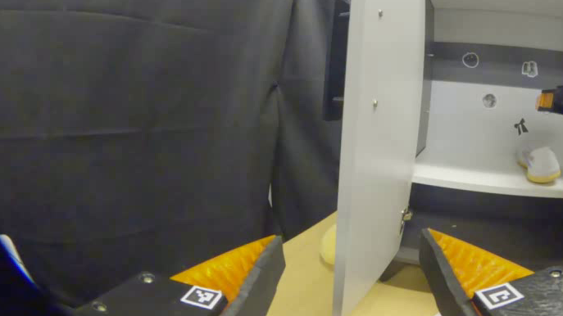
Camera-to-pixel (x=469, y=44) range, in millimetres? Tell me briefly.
Estimated at 453 millimetres.
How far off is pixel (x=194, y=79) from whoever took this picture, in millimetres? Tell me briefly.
Approximately 949 millimetres.
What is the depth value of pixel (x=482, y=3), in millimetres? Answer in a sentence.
The camera is 368 millimetres from pixel (x=482, y=3).
